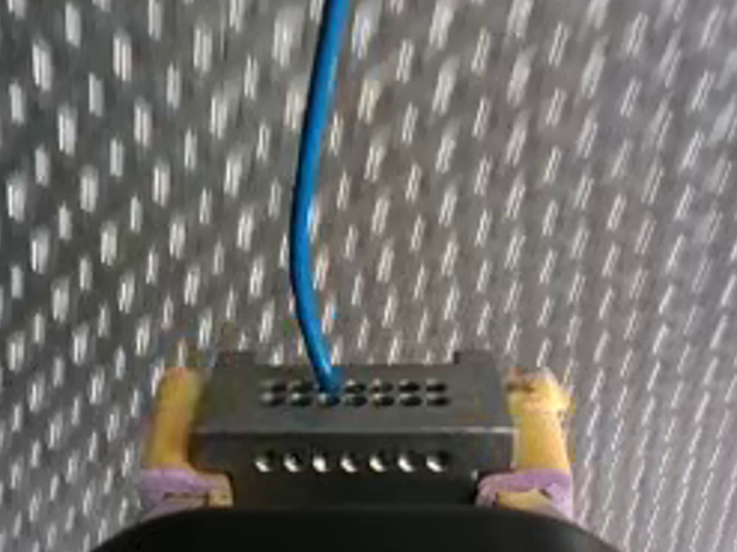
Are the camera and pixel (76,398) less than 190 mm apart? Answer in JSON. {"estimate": false}
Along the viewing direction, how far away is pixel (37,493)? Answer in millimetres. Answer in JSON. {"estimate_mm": 315}
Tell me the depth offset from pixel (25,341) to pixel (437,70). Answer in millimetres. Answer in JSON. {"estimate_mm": -43}
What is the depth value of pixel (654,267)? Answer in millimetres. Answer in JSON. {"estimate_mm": 276}
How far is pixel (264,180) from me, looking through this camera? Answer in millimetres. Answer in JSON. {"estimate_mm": 244}
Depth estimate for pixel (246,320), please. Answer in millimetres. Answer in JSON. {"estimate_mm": 274}
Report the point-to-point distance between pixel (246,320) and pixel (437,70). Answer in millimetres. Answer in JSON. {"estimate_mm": 97}
